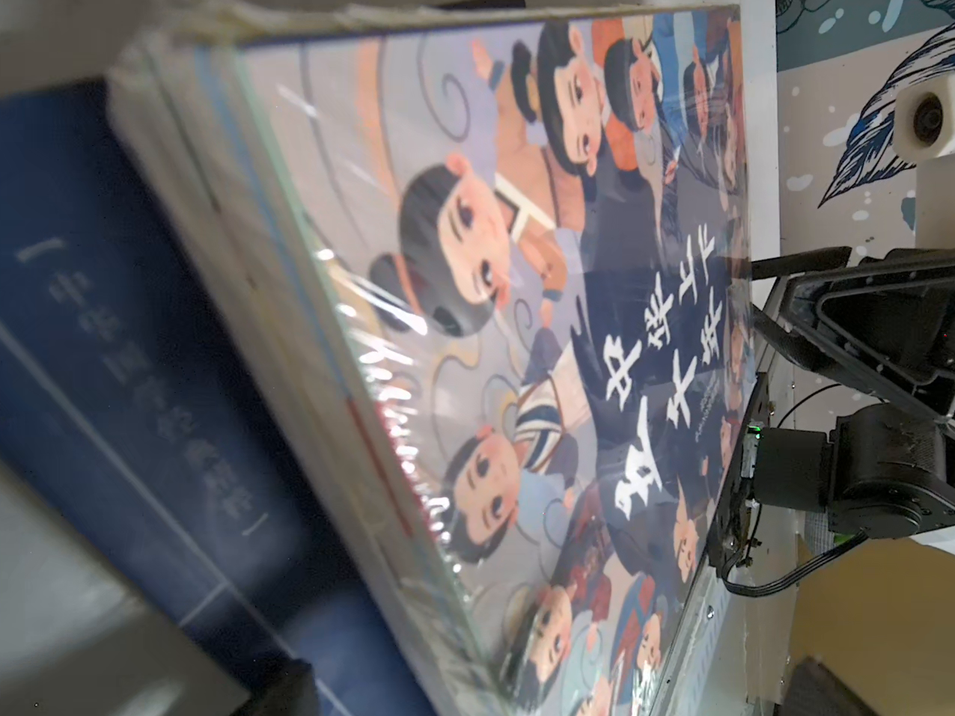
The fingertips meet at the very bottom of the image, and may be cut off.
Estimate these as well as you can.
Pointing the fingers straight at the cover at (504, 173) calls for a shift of 0.6 centimetres to the left and 8.1 centimetres up.
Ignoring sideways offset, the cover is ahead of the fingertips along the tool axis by 2.5 centimetres.
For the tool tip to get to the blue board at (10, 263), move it 6.5 centimetres to the left, 7.3 centimetres up and 0.2 centimetres forward.
